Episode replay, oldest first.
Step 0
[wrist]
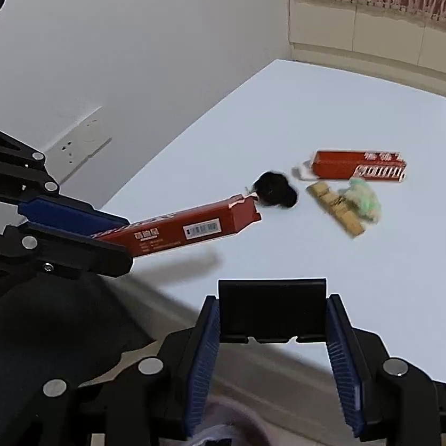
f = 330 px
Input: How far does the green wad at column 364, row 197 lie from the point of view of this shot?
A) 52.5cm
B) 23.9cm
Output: B) 23.9cm
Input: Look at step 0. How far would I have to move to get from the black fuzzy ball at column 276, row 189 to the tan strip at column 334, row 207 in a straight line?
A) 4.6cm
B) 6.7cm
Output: A) 4.6cm
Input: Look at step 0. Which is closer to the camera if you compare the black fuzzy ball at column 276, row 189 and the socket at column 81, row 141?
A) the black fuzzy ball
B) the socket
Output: A) the black fuzzy ball
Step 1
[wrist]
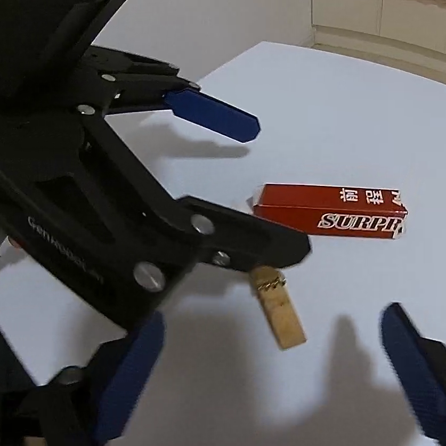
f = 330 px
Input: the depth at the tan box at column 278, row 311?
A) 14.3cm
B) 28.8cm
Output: A) 14.3cm
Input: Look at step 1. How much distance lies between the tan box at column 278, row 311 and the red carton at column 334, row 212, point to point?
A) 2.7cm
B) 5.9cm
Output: B) 5.9cm
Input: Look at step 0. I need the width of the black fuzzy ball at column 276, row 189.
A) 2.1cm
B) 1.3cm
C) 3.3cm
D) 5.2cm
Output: C) 3.3cm
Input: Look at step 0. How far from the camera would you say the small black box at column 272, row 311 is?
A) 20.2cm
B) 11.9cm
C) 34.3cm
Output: B) 11.9cm
